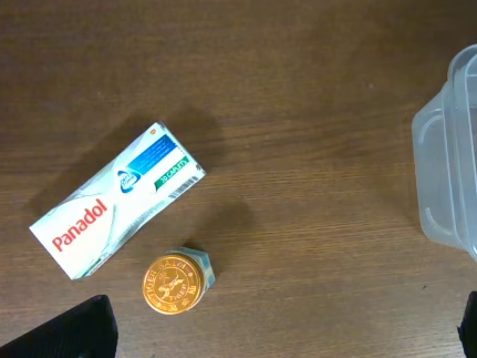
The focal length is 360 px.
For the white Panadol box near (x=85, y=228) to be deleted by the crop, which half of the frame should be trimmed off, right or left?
left
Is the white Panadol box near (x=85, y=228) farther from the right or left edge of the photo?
right
